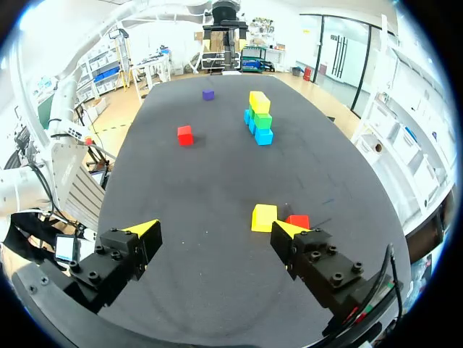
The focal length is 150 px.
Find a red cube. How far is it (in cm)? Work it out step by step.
Position in the image: (184, 132)
Edges: (183, 126), (187, 146)
Apparent size = sqrt((187 - 183)**2 + (146 - 126)**2) = 20 px
Physical size ~ 4.5 cm
Distance from the camera = focal length * physical size / apparent size = 150 * 4.5 / 20 = 33.8 cm
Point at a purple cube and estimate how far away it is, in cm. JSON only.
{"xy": [207, 93], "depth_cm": 47.2}
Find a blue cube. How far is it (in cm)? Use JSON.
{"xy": [264, 135], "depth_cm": 31.4}
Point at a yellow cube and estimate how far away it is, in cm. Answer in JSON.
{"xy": [264, 214], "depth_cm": 19.3}
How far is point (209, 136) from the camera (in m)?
0.350
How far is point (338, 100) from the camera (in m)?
2.700
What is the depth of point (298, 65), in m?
3.733
